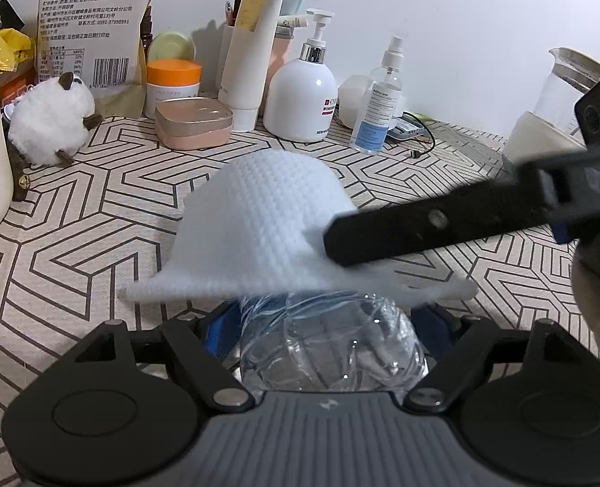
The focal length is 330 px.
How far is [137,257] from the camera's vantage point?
17.7 centimetres

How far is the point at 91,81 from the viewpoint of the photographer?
25.7cm

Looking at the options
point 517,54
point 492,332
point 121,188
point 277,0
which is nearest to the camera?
point 492,332

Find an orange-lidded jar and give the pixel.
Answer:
(172, 85)

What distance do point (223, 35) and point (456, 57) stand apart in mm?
420

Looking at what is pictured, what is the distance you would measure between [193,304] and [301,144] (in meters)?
0.231

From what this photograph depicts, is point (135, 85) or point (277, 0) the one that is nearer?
point (277, 0)

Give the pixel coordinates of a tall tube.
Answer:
(253,35)

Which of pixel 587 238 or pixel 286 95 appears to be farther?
pixel 286 95

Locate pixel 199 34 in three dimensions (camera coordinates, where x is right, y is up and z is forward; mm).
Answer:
(-145, 284, 381)

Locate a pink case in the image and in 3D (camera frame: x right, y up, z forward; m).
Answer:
(193, 123), at (-0.096, 0.104, 0.270)

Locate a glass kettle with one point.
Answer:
(555, 107)

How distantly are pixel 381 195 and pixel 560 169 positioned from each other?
22.9cm

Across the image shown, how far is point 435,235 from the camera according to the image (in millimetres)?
97

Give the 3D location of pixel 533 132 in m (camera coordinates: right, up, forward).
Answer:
(0.329, 0.155, 0.370)

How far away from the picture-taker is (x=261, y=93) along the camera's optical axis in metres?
0.322

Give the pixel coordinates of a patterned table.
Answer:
(99, 214)

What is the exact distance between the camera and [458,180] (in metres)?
0.365

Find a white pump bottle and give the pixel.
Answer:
[300, 98]

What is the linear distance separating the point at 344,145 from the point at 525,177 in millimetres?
309

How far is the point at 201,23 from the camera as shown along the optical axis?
371 mm

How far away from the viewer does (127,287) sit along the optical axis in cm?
15.8

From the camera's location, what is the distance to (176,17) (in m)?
0.355
